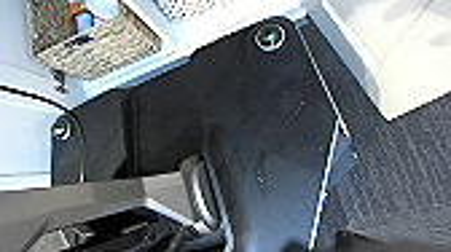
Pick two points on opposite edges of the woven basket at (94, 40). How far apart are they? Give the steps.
Actual size ≈ 36.7 cm
Edges: (32, 38), (158, 43)
Apparent size = √((158 - 32)² + (43 - 38)²) = 126 px
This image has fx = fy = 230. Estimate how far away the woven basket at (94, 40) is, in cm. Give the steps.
Depth = focal length × actual size / apparent size = 230 × 36.7 / 126 = 67.0 cm
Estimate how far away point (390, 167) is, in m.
0.595
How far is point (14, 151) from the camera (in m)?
0.580
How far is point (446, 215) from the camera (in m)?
0.549
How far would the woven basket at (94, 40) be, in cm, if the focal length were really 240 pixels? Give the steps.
Depth = focal length × actual size / apparent size = 240 × 36.7 / 126 = 69.9 cm
